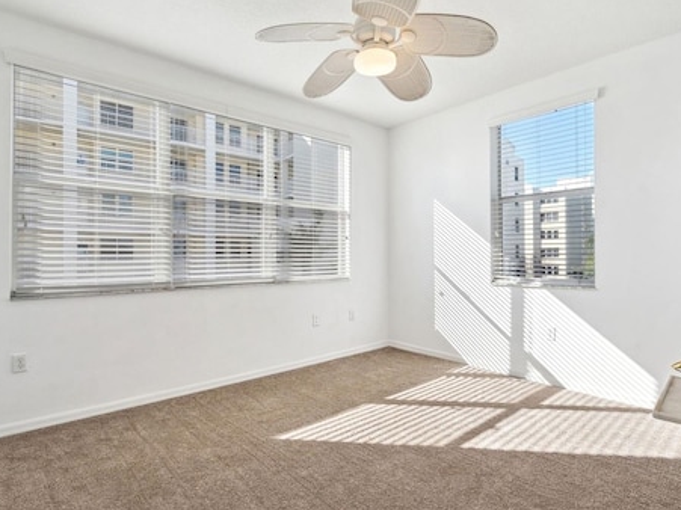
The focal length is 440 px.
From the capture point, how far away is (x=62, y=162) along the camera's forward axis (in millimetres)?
3073

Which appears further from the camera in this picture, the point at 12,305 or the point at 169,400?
the point at 169,400

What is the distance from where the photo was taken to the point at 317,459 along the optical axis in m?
2.39

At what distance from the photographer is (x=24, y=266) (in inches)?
115

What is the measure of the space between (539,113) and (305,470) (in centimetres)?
335

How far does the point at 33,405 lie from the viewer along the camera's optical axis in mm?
2913

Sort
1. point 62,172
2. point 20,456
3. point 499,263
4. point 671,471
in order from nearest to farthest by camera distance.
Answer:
point 671,471 < point 20,456 < point 62,172 < point 499,263

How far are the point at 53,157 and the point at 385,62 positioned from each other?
2.32 m

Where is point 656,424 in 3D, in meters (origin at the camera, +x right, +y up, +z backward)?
(2.04, -1.10, -2.71)

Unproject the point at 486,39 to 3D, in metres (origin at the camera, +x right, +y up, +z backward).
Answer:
(0.72, 1.05, -2.10)

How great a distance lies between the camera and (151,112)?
3.49m

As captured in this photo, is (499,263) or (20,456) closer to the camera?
(20,456)

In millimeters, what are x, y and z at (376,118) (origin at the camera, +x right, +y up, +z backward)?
(412, 1506, -4827)

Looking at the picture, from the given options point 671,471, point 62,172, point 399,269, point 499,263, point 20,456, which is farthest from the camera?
point 399,269

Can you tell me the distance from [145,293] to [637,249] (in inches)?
146

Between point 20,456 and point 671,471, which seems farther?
point 20,456

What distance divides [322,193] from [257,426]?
250 cm

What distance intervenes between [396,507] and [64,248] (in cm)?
268

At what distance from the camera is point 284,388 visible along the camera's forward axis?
3.68 metres

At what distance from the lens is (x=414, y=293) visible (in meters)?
4.91

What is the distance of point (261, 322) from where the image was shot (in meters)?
4.07

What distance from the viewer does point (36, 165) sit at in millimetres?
2984

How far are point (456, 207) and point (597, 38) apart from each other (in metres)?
1.89
